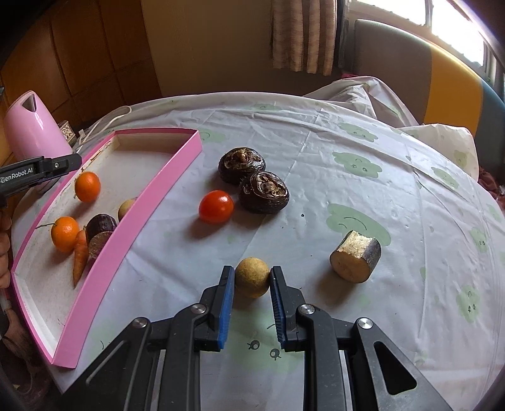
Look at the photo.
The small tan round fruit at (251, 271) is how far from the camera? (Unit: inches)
Around 4.6 in.
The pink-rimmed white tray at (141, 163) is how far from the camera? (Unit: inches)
Around 9.0 in.
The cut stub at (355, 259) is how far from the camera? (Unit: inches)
Around 4.5 in.
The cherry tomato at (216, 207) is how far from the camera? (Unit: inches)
Around 6.2 in.
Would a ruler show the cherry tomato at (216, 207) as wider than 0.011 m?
Yes.
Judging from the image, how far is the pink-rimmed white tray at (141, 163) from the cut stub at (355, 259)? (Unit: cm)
Around 27.1 cm.
